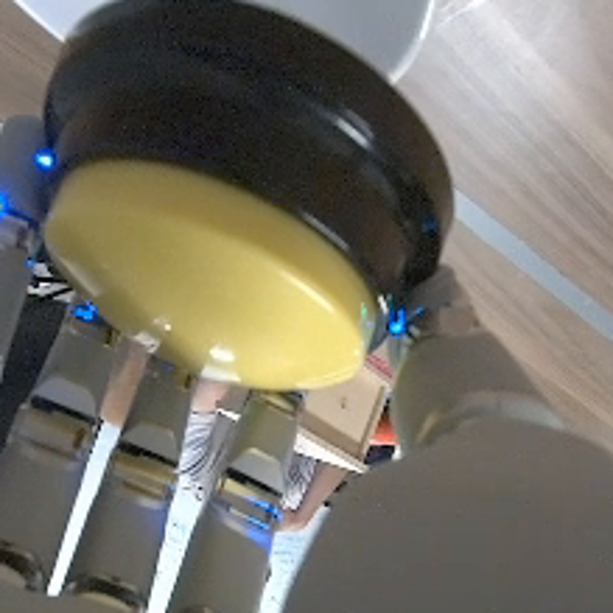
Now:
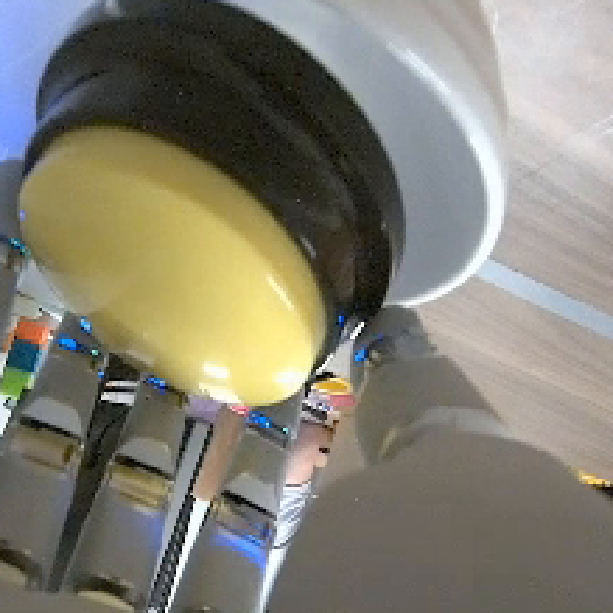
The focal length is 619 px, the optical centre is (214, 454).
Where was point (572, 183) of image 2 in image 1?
[466, 48]
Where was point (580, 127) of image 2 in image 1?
out of view
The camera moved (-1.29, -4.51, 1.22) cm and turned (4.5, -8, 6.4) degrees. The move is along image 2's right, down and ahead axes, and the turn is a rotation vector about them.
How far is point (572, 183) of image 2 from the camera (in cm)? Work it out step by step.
In image 1: (466, 48)
Lens distortion: small, but non-square pixels can throw off triangulation
Estimated depth ≈ 20.9 cm
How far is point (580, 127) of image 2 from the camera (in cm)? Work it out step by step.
In image 1: out of view, so can't triangulate
Estimated depth ≈ 18.3 cm
